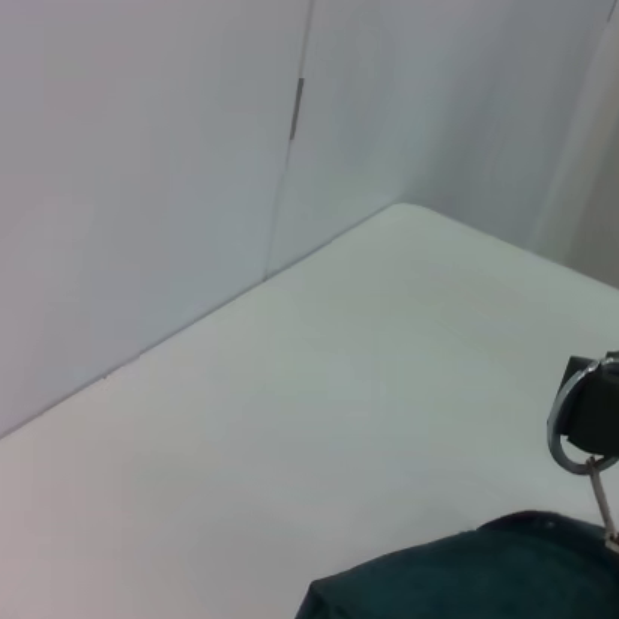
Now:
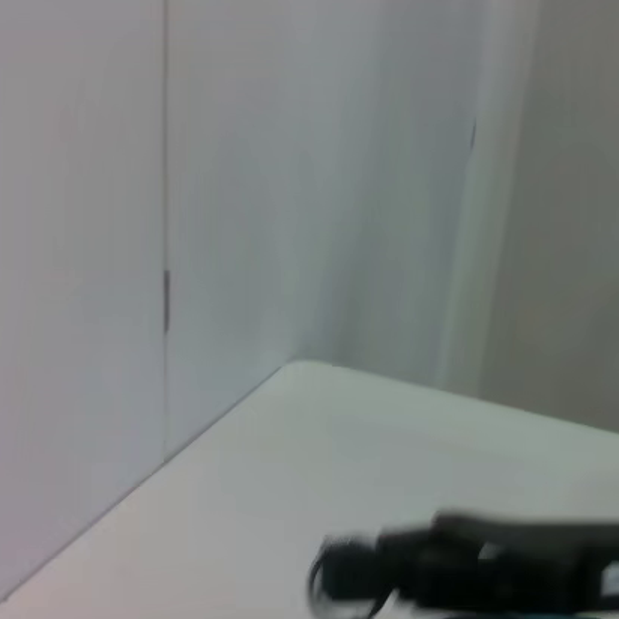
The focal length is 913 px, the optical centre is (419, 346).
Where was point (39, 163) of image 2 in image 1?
out of view
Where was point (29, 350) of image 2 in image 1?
[162, 132]
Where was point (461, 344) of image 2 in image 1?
[559, 223]
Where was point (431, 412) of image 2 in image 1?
[532, 277]
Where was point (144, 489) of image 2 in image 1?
[245, 298]
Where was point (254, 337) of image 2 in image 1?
[369, 169]
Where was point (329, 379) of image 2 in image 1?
[434, 227]
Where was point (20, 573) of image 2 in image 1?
[123, 353]
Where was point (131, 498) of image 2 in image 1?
[232, 304]
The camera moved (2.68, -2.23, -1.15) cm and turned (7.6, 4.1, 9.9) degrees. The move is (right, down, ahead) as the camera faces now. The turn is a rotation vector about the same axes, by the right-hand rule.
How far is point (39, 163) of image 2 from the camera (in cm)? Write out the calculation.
Same point in image 1: out of view, so can't triangulate
Depth ≈ 44.7 cm
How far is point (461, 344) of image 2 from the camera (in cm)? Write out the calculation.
Same point in image 1: (559, 223)
Lens distortion: small
With the camera's turn undone = (559, 223) rotated by (-7.6, -4.1, -9.9) degrees = (479, 329)
Disparity in x = 479 − 461 = 18 px
Pixels from centre = 479 − 419 = 60 px
Depth = (focal length × move right − pixels from centre × move ahead) / disparity = (913 × 2.68 − 60 × (-1.15)) / 18 = (2446.84 − (-69)) / 18 = 2515.84 / 18 = 139.8 cm
